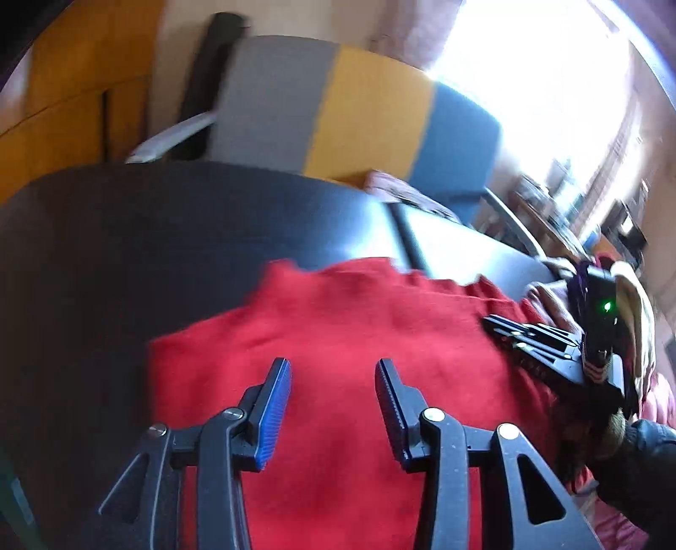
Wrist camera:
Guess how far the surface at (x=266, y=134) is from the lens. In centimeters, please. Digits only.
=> 78.5
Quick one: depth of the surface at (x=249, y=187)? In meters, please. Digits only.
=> 0.368
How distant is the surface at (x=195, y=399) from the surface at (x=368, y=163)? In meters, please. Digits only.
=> 0.943
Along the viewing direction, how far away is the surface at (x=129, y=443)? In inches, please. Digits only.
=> 4.9
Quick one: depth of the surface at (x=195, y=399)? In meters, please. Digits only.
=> 0.129
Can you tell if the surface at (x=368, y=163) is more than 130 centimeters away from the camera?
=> Nope.
